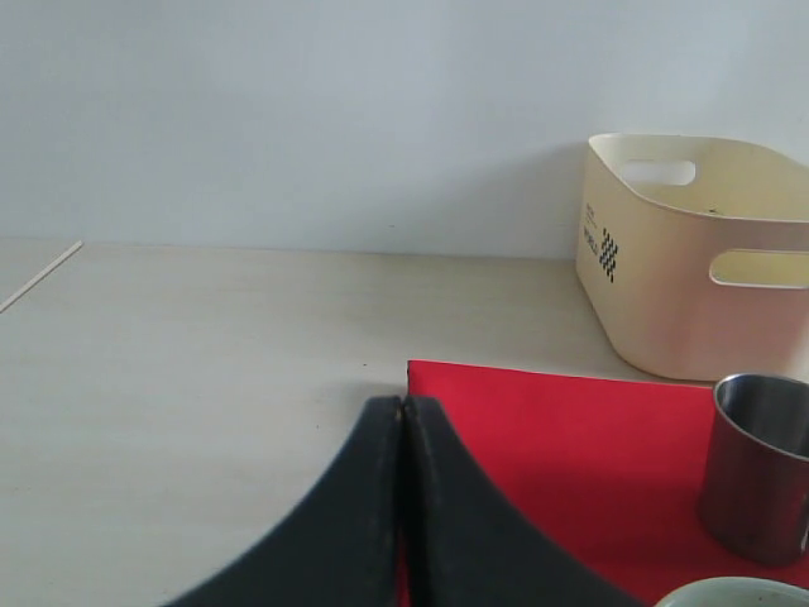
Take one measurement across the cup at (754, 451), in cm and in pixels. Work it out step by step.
True span ~ 10.1 cm
Opposite edges: (754, 374), (754, 560)
Apparent span = 560 - 374 = 186 px
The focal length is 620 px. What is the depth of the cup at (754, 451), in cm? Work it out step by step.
Distance = focal length * true span / apparent span = 620 * 10.1 / 186 = 33.7 cm
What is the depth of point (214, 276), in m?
0.640
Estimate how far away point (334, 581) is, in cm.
6.1
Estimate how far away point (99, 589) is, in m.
0.319
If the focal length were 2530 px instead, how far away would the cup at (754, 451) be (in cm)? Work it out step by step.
Distance = focal length * true span / apparent span = 2530 * 10.1 / 186 = 137.4 cm
